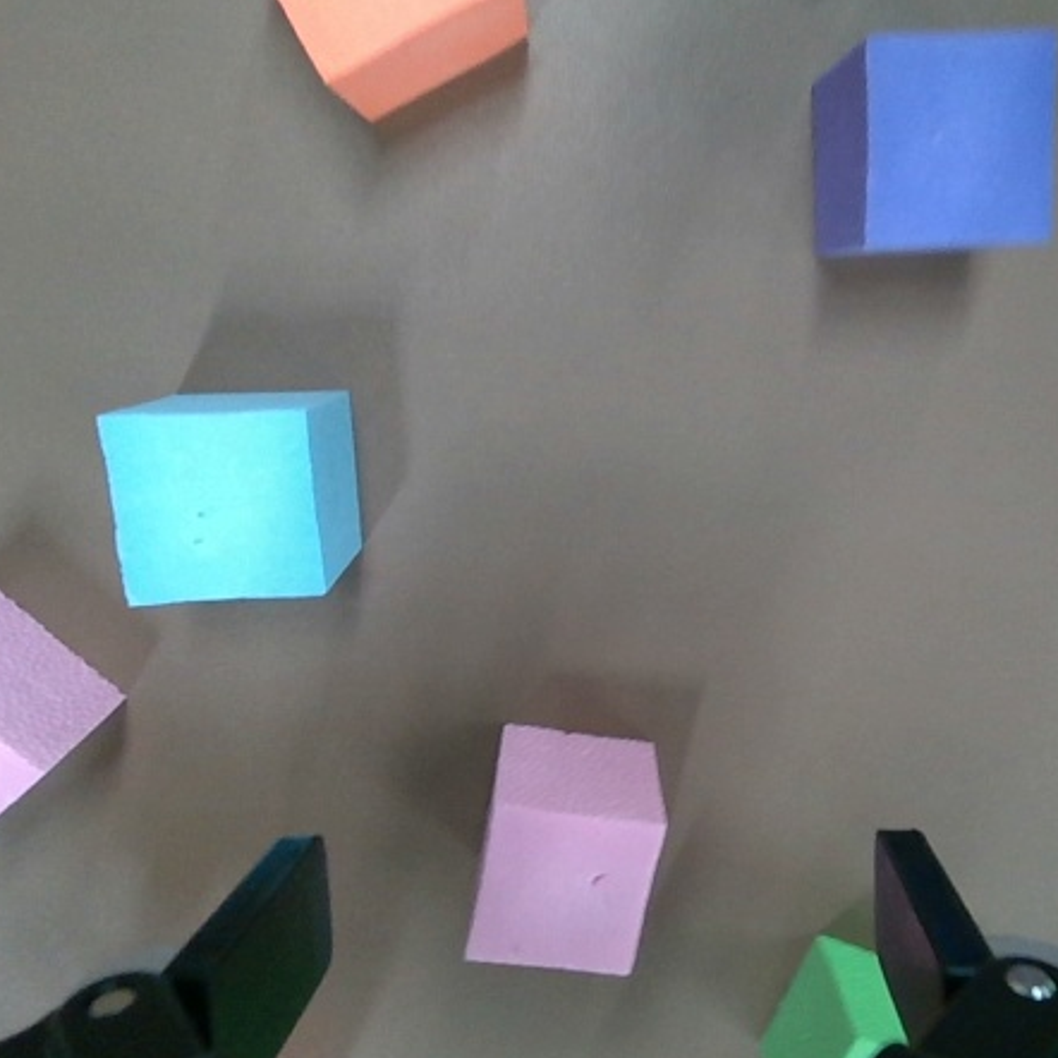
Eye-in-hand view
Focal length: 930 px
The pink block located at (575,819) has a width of 6 centimeters.
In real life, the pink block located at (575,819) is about 8 centimeters long.
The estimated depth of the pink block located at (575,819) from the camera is 31 centimeters.
